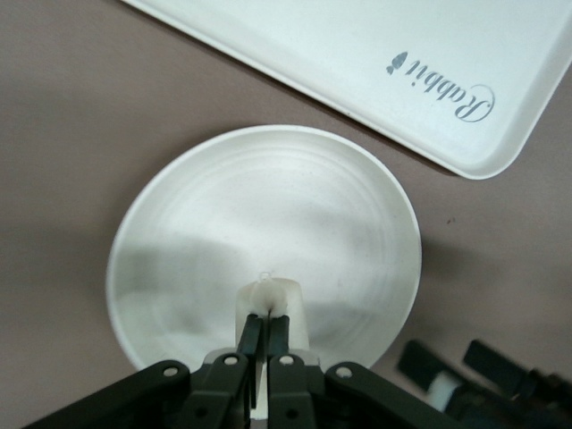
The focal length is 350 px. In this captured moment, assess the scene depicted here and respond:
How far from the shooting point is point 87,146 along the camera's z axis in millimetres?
195

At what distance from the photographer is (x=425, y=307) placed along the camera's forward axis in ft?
0.94

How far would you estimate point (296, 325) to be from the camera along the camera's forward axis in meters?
0.17

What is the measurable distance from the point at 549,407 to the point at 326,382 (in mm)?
169

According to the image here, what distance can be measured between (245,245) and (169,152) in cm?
7.5

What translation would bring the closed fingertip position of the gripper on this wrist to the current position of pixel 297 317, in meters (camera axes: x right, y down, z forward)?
(0.014, -0.013, 0.006)

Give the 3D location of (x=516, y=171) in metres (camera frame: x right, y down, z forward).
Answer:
(0.178, -0.037, 0.268)

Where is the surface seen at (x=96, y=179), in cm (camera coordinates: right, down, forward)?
(-11.2, -2.3, 20.1)

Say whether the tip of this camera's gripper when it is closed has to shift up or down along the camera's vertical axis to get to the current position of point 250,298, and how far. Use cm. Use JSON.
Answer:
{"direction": "up", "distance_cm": 2.4}

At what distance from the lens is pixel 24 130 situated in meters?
0.19

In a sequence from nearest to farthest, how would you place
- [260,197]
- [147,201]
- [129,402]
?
1. [129,402]
2. [147,201]
3. [260,197]

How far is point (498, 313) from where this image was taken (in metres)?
0.31

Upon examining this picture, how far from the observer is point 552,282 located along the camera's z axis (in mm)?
314

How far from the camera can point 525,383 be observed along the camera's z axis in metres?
0.21

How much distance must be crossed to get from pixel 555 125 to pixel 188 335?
0.32 metres

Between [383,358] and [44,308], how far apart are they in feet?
0.83

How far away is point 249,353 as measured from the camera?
128mm

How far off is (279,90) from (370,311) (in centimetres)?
17.0

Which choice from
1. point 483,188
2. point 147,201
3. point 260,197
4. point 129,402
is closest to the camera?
point 129,402

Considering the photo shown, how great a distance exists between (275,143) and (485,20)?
162mm

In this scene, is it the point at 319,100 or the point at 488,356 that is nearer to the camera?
the point at 319,100

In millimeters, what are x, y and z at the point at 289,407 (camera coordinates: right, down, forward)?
(0, 49, 89)

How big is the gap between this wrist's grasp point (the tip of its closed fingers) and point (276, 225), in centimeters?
8.8

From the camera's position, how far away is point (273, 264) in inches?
9.39

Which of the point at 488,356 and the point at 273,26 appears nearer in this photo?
the point at 273,26

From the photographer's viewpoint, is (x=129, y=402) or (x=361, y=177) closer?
(x=129, y=402)

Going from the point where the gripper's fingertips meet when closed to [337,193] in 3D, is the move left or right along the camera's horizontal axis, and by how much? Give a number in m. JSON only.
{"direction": "right", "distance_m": 0.043}
